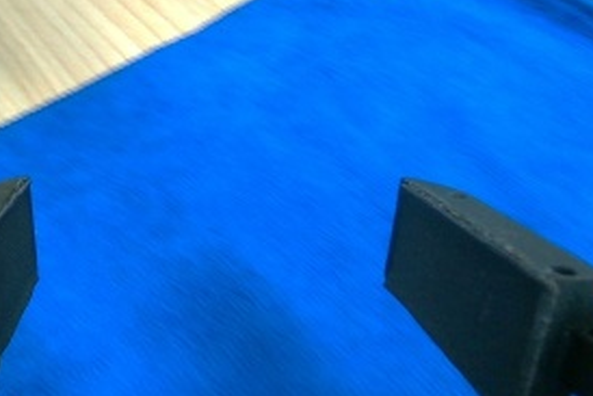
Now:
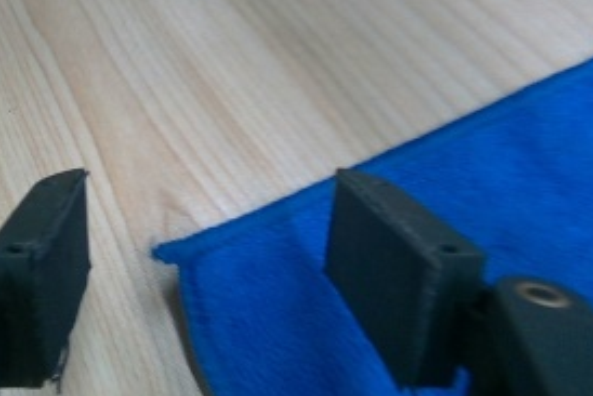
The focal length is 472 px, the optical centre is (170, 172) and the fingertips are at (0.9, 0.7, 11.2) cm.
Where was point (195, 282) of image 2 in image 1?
out of view
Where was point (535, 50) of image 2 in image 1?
[173, 26]
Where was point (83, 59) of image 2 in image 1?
out of view
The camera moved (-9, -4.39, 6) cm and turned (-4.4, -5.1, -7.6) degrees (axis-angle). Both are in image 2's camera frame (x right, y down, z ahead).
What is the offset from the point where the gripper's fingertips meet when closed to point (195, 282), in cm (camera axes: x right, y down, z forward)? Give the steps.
Same point in image 1: out of view, so can't triangulate
Depth by eye ~ 12.3 cm
Right of the camera = (x - centre x) * depth / focal length = (195 - 170) * 12.3 / 472 = 0.7 cm
Down from the camera = (y - centre y) * depth / focal length = (282 - 172) * 12.3 / 472 = 2.9 cm
Offset = (right, down, depth) - fingertips = (0.7, 2.9, 12.3) - (0.9, 0.7, 11.2) = (-0.2, 2.2, 1.1) cm
Between the fingers? no
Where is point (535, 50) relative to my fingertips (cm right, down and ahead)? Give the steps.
Same point in image 1: (173, 26)
Lens distortion: small
Corrected for the turn = (173, 26) rotated by (4.4, 5.1, 7.6) degrees = (238, -11)
Shift in x = 238 - 535 = -297 px
Pixels from centre = 238 - 170 = 68 px
Depth = (focal length * move right - pixels from centre * move ahead) / shift = (472 * (-9) - 68 * 6) / (-297) = (-4248 - 408) / (-297) = -4656 / (-297) = 15.7 cm
Right of the camera ~ 12.3 cm
Down from the camera ~ -4.1 cm
Offset = (right, down, depth) - fingertips = (12.3, -4.1, 15.7) - (0.9, 0.7, 11.2) = (11.4, -4.8, 4.5) cm
Between the fingers? no
